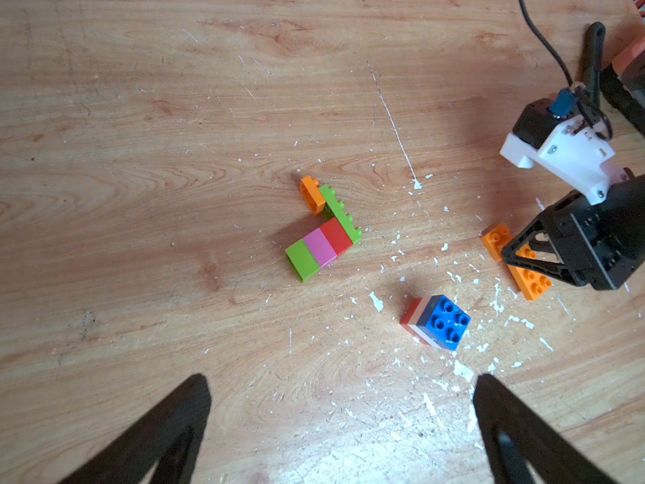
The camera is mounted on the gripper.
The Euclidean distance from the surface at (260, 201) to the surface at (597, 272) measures 30.6 centimetres.
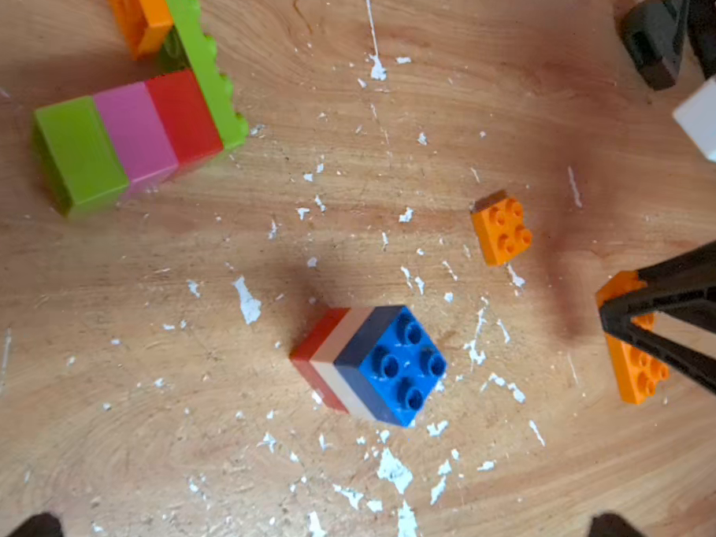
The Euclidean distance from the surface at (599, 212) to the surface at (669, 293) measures 12.4 centimetres.
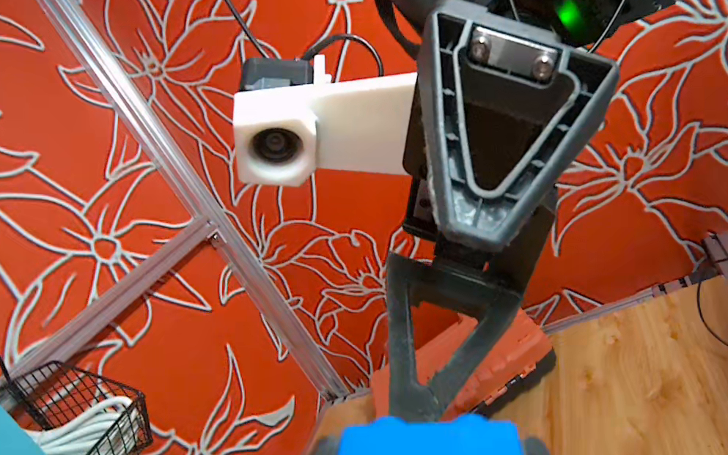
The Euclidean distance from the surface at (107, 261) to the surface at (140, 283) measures 5.4 centimetres.
